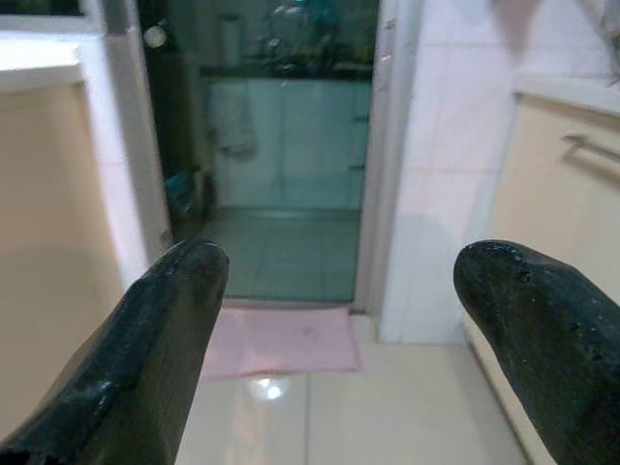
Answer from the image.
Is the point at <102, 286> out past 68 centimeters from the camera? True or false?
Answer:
true
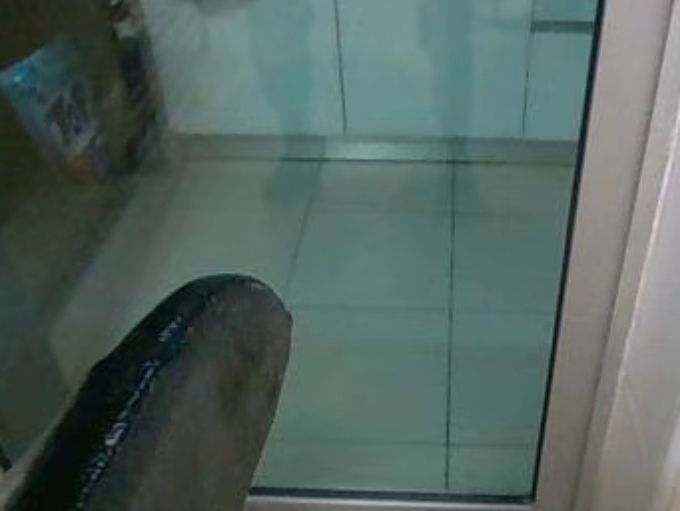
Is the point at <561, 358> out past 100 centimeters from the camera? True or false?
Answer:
false
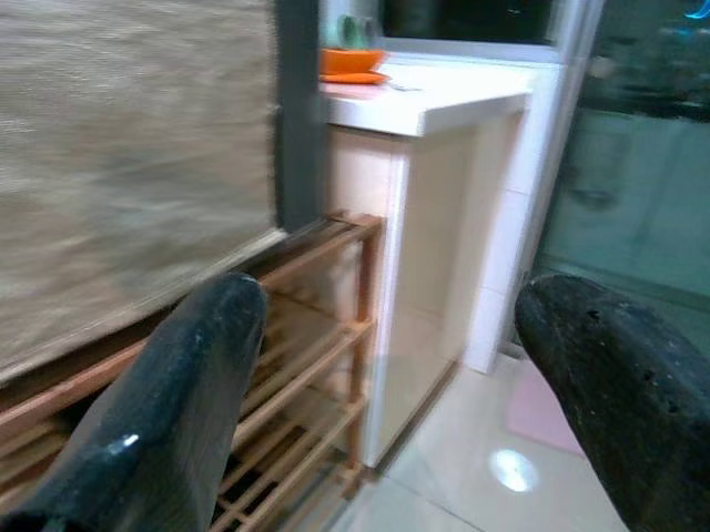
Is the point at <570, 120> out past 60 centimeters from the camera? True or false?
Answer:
true
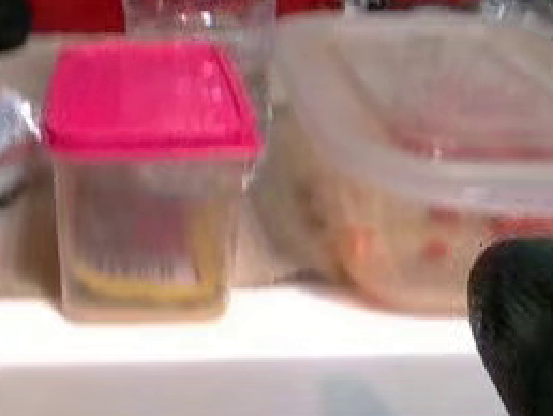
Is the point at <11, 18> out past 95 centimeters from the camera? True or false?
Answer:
false
